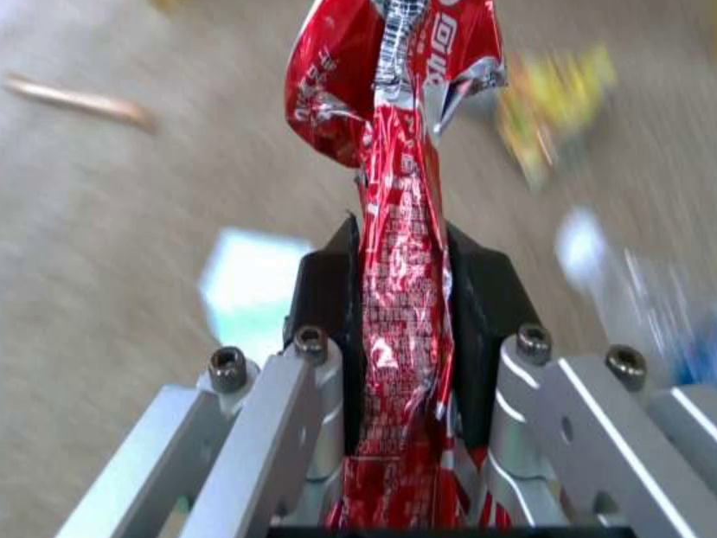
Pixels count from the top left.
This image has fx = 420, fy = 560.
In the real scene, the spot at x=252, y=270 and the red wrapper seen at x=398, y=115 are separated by 17.9 cm, point to point.
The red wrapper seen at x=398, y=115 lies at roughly 11.5 cm from the camera.
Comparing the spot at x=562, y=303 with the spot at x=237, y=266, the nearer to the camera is the spot at x=562, y=303.
